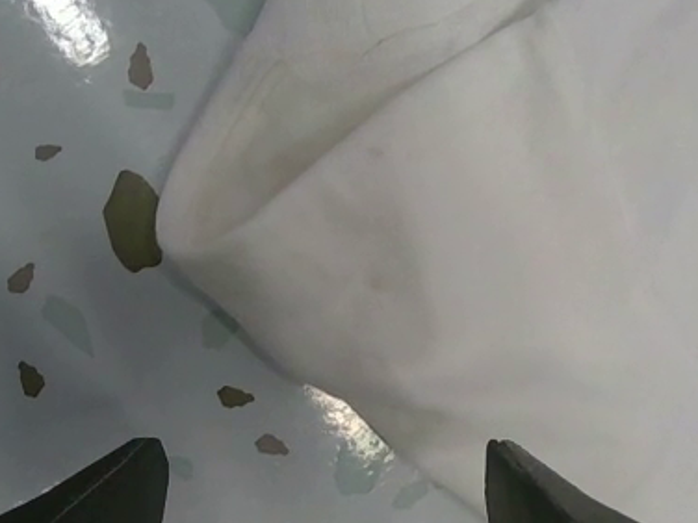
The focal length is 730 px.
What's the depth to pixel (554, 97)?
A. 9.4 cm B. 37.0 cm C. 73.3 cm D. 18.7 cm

D

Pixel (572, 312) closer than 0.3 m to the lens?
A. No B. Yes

B

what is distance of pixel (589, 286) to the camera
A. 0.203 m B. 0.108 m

A

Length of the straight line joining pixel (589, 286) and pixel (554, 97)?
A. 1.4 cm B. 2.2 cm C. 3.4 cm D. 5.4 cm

D

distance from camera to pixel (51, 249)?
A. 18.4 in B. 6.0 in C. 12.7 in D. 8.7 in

B

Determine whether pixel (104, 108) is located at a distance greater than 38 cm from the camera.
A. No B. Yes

A

